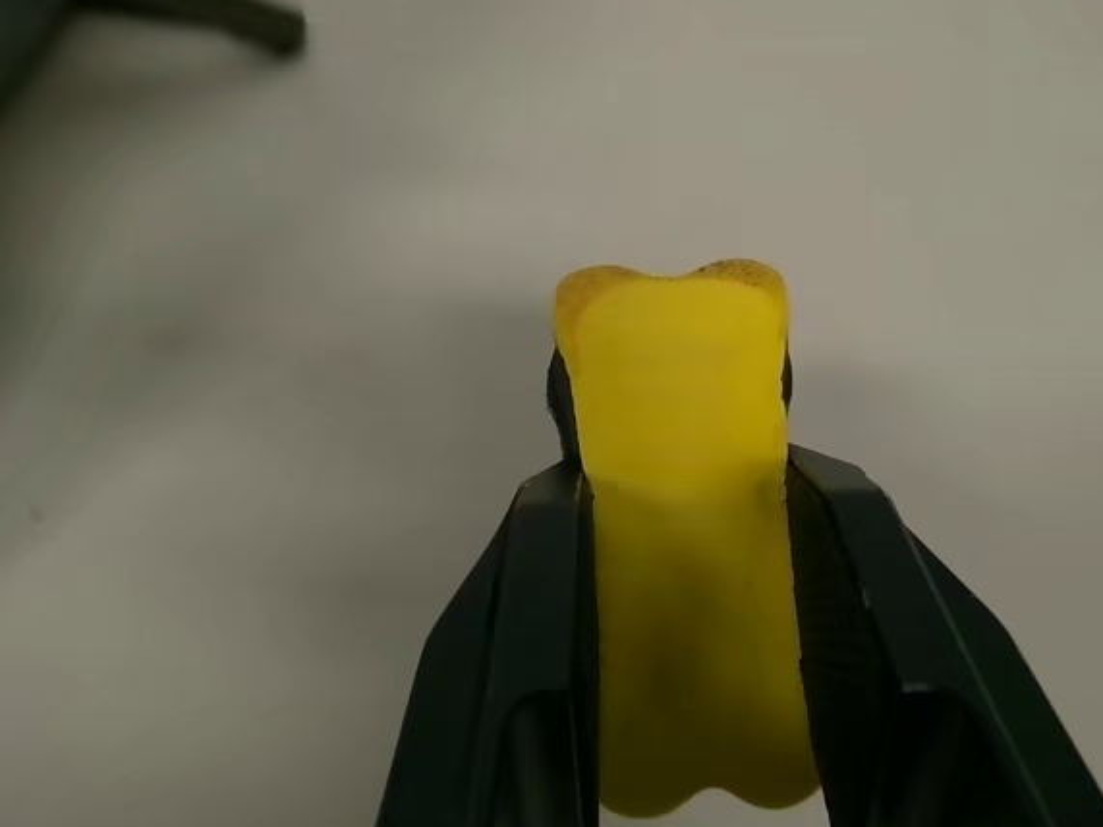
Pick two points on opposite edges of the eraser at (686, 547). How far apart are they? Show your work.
Actual size ≈ 6.2 cm
Edges: (669, 277), (702, 788)
Size in the image = sqrt((702 - 669)^2 + (788 - 277)^2) = 512 px
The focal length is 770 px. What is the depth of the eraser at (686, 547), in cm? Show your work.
Distance = focal length * actual size / size in the image = 770 * 6.2 / 512 = 9.3 cm
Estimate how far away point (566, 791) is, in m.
0.065
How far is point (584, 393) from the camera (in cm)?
9.5
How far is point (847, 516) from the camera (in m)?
0.079
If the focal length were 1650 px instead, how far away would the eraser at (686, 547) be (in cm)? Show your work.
Distance = focal length * actual size / size in the image = 1650 * 6.2 / 512 = 20.0 cm
